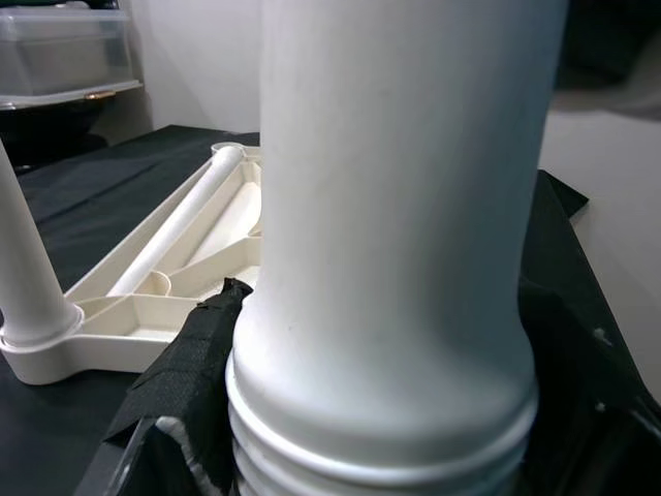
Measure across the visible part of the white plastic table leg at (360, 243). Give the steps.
True span ≈ 3.8 cm
Edges: (265, 236), (519, 255)
Apparent span = √((519 − 265)² + (255 − 236)²) = 255 px
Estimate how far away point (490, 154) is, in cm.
5.9
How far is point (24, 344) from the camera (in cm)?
29.2
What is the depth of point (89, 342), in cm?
30.2
